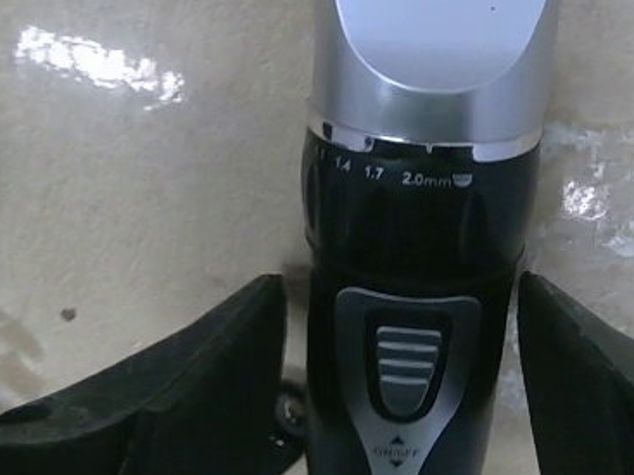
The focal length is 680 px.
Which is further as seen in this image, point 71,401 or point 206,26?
point 206,26

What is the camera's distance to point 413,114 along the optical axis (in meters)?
0.096

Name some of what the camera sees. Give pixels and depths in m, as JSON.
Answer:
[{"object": "black-and-silver hair clipper", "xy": [427, 126], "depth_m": 0.096}]

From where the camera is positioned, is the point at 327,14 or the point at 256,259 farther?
the point at 256,259

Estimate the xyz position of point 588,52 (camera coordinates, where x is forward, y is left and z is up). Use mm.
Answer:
(126, -53, 36)

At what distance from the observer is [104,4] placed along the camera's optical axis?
0.135m

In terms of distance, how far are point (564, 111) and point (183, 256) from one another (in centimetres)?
8.9

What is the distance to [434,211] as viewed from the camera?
101mm

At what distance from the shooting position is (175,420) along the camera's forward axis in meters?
0.082

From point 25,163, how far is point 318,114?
78 millimetres

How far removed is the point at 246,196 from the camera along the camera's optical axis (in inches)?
5.89

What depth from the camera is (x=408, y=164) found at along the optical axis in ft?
0.323

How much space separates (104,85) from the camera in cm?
14.3

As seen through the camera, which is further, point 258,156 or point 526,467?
point 526,467

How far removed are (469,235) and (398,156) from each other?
0.056ft

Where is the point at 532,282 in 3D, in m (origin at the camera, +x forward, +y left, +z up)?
(0.133, -0.043, -0.009)

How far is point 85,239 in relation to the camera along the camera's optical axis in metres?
0.160

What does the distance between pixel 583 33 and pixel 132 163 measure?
3.80 inches
